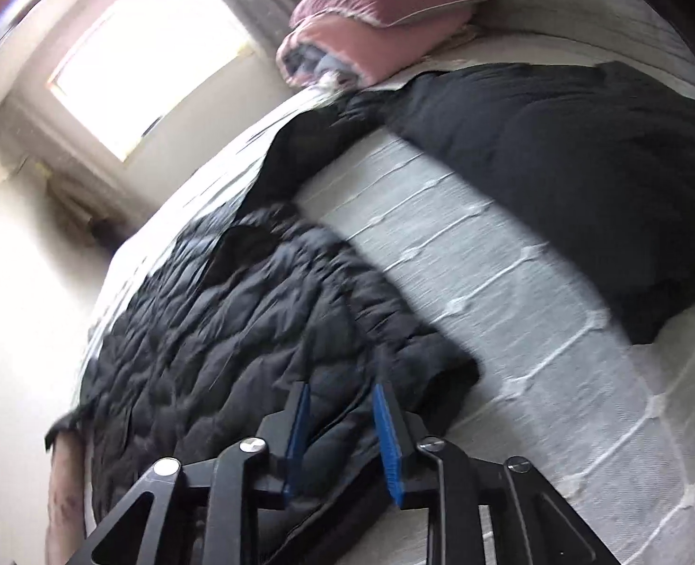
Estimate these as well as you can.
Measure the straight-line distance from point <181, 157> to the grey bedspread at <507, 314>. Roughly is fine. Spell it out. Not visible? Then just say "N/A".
Two thousand seven hundred seventy-seven millimetres.

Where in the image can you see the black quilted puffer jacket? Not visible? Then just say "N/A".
<228, 338>

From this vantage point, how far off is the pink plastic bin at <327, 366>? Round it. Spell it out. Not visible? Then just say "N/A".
N/A

